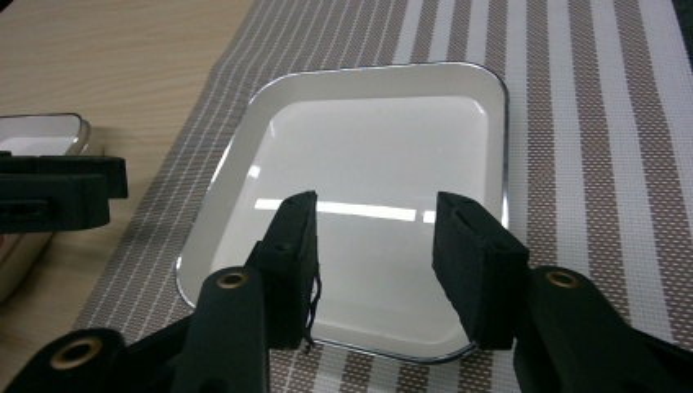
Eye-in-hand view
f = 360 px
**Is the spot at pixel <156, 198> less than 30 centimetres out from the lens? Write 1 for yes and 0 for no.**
1

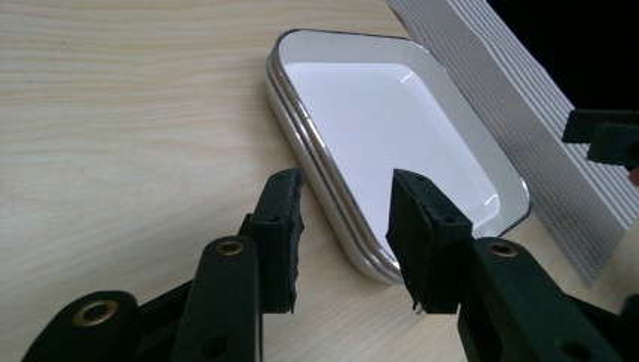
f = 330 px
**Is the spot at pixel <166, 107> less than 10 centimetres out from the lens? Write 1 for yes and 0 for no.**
0

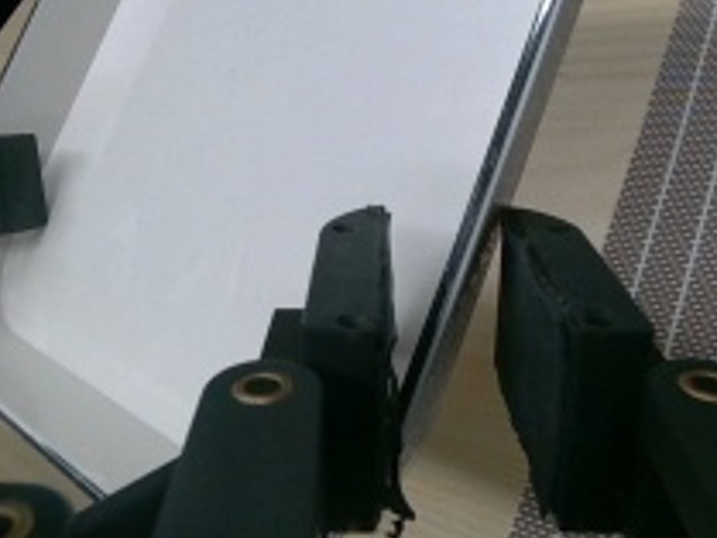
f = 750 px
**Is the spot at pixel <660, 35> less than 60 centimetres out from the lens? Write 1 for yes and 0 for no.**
1

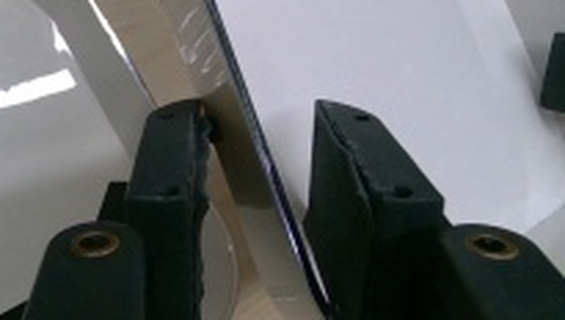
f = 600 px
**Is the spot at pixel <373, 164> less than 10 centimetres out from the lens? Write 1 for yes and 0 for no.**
1

